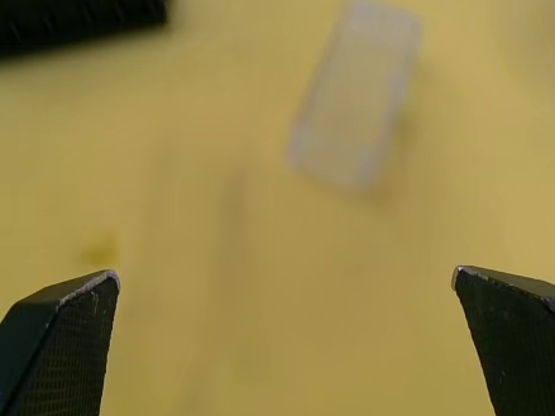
The estimated depth of point (18, 374) from the camera is 5.8 centimeters.
Out of point (295, 186) and point (247, 286), closest to the camera is point (247, 286).
Along the optical axis, point (235, 175) lies beyond point (133, 264) by 2.9 centimeters.
The distance between the lens and point (109, 1) is 22.6 centimeters.
Taking depth into account, point (235, 175) and point (128, 32) are 9.7 centimeters apart.
Point (18, 374) and point (109, 1) sit about 20.9 centimeters from each other.
The distance of point (295, 186) from point (133, 264) is about 7.2 centimeters.
